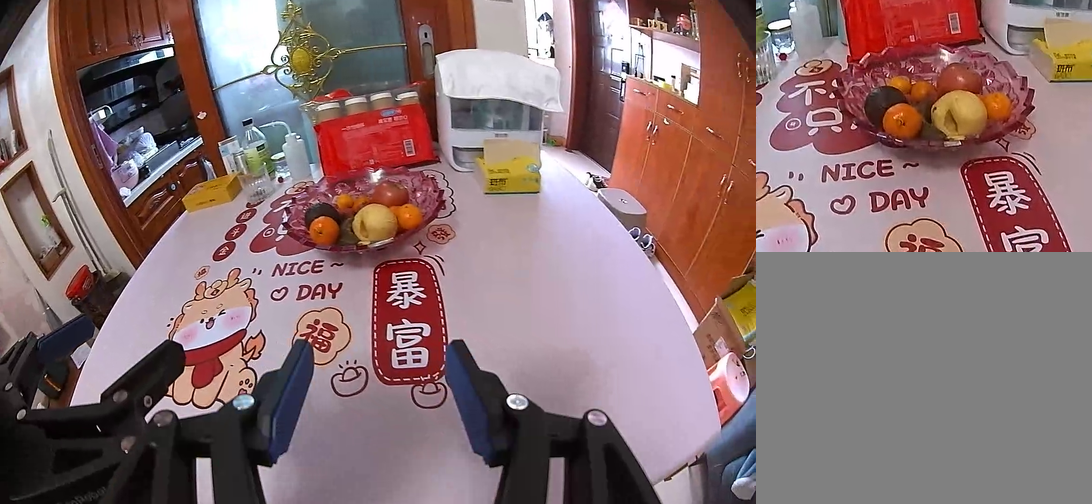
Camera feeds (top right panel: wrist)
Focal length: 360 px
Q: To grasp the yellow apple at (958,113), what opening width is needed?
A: ~7.1cm
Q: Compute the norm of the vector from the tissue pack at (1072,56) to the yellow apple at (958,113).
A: ~33.6cm
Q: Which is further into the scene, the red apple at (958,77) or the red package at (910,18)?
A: the red package
